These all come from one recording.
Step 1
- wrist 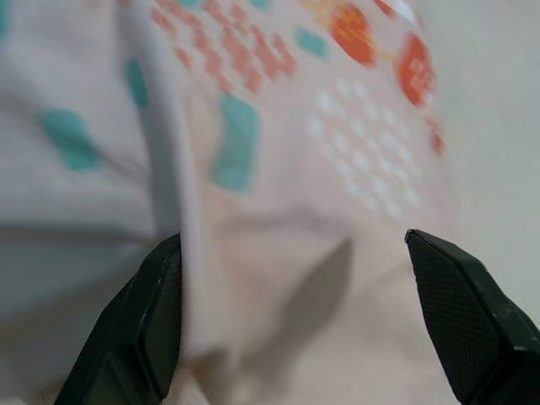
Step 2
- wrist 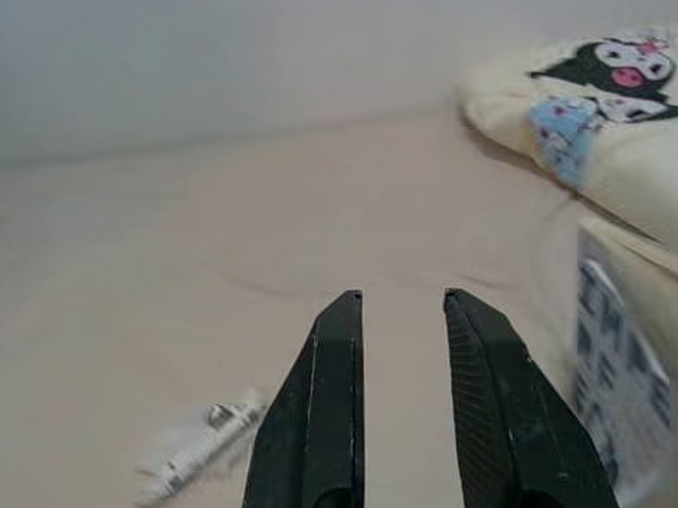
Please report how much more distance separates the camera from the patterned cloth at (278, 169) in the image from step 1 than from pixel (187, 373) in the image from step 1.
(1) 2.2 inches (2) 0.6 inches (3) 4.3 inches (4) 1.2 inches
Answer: (4)
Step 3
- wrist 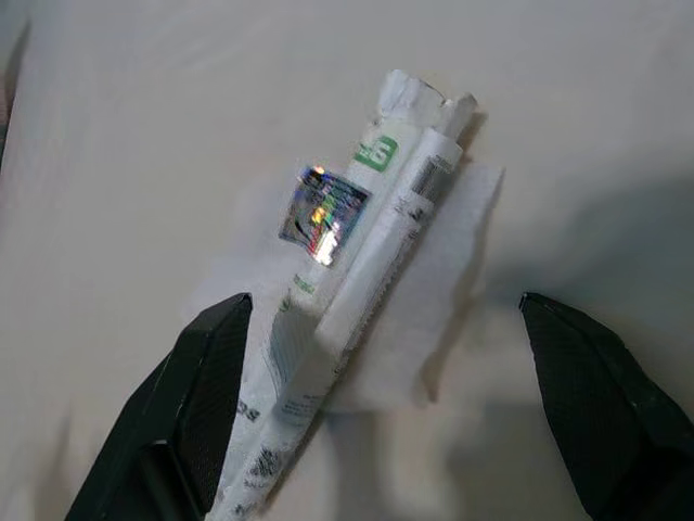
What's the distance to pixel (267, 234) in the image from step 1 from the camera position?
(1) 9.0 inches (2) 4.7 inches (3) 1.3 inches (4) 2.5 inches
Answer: (2)
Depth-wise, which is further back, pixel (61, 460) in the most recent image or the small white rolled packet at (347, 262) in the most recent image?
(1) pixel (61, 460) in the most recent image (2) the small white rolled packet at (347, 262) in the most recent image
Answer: (1)
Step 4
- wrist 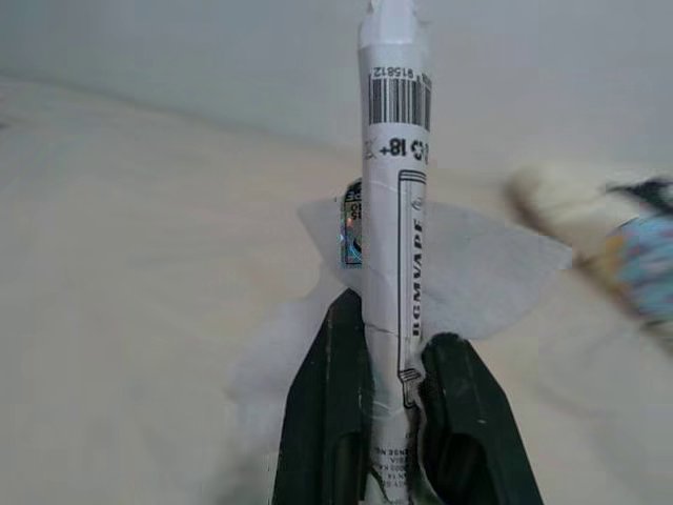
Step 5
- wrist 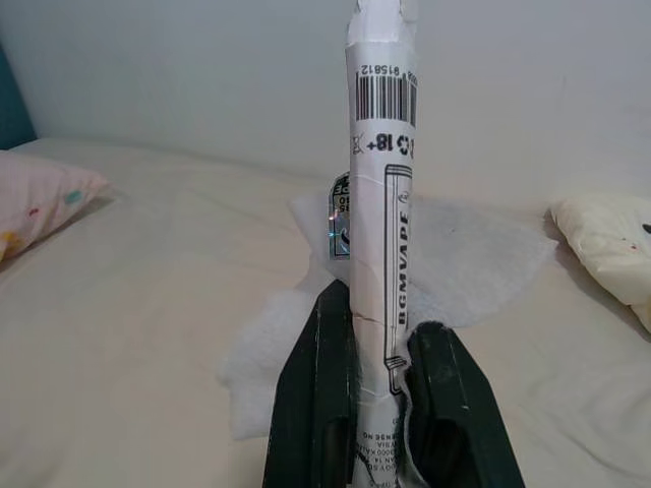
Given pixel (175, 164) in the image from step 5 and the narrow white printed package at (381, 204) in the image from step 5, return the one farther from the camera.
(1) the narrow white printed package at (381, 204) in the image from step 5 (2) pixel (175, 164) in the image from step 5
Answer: (2)
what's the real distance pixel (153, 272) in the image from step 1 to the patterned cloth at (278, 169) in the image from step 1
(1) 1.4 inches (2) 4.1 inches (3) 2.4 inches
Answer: (3)
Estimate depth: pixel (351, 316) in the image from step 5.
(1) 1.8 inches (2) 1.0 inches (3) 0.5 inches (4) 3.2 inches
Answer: (4)
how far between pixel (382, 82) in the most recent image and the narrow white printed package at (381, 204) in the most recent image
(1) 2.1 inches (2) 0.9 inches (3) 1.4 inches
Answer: (2)
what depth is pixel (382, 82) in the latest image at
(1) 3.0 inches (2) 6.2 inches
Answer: (1)
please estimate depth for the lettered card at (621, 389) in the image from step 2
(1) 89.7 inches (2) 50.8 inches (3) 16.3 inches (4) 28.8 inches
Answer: (3)
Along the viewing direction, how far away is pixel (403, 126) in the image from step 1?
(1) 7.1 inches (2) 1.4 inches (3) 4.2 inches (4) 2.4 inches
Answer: (1)
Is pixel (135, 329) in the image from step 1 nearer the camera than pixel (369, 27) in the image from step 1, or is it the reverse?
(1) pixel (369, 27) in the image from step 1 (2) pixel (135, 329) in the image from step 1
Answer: (2)
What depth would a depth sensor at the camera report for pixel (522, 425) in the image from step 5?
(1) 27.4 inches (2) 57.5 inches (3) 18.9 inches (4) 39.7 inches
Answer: (3)
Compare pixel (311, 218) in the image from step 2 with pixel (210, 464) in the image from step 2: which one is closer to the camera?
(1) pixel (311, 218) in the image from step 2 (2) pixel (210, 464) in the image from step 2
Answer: (2)
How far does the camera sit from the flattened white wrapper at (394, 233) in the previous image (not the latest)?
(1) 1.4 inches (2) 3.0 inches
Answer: (2)
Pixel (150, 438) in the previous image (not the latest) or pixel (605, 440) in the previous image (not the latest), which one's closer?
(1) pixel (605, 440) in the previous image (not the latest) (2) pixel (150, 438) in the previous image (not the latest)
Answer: (2)
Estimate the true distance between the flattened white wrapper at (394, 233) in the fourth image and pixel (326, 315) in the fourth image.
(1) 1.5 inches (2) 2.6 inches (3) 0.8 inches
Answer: (3)
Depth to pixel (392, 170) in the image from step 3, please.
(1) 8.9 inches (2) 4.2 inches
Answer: (2)
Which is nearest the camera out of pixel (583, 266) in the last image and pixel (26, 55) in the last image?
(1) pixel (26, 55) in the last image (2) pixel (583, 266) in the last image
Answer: (2)
